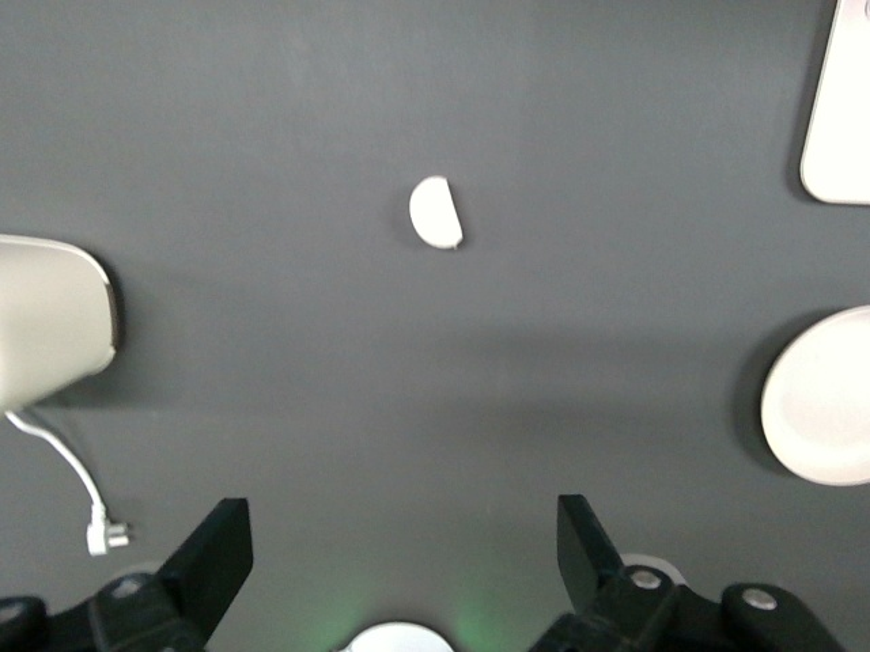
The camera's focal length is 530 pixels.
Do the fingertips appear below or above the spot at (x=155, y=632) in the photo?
above
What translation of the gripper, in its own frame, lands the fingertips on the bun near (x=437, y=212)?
0.8 cm to the right, 14.5 cm up and 34.5 cm forward
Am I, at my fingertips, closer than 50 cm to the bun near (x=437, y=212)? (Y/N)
Y
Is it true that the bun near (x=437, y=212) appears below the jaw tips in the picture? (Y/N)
N
